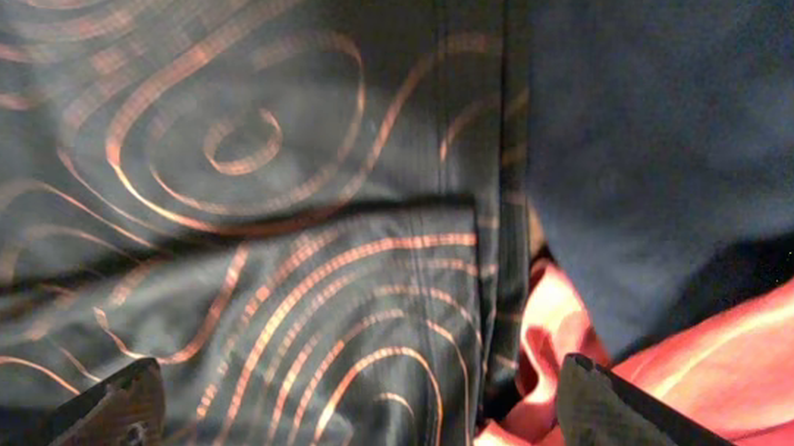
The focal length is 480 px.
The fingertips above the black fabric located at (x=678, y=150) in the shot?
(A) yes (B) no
(B) no
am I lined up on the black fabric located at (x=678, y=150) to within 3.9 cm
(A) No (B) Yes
(A) No
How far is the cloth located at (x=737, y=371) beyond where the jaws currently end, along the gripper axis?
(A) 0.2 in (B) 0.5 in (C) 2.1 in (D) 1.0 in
(D) 1.0 in
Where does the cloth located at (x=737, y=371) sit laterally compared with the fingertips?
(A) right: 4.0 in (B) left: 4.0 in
(A) right: 4.0 in
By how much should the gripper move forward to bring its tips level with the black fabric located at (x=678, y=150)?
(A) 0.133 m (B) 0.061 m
(B) 0.061 m
